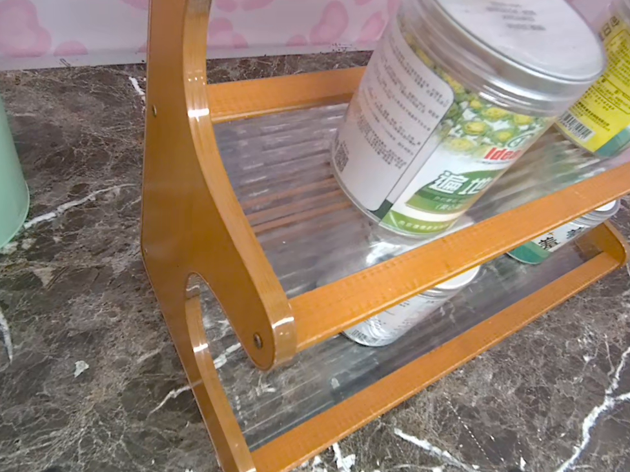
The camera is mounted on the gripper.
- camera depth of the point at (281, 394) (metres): 0.326
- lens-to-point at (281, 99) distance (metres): 0.254
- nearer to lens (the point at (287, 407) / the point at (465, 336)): point at (287, 407)
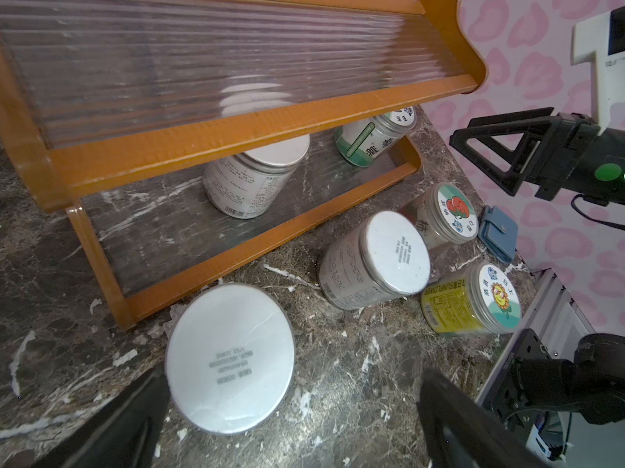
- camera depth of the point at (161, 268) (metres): 0.249
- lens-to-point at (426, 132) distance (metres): 0.603
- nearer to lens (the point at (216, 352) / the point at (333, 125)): point at (216, 352)
